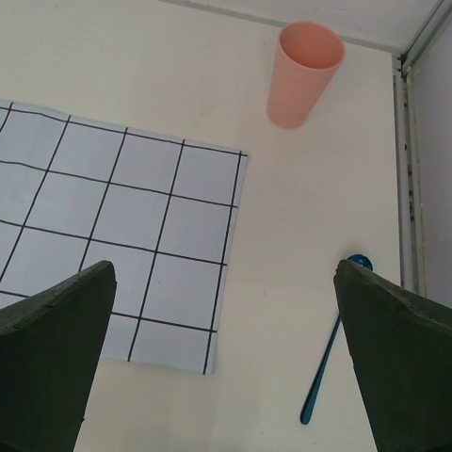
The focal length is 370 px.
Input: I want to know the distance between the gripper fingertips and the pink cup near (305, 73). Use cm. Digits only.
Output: 37.2
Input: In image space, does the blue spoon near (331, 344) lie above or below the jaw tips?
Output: below
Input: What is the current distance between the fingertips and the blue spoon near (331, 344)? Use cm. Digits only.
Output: 33.5
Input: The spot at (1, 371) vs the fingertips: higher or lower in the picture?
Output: lower
